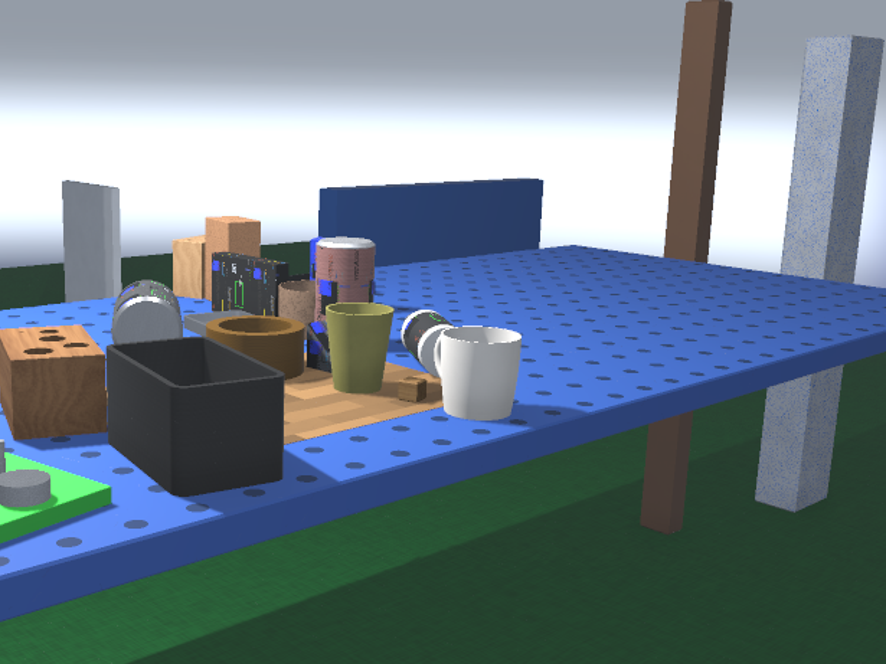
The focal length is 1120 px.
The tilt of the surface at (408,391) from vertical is 1°.
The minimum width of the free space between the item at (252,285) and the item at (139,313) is 148 mm.
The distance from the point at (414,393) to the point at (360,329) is 79 mm.
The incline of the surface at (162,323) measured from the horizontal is 90°.
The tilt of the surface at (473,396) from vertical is 6°.
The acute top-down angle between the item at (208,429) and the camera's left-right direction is 54°.
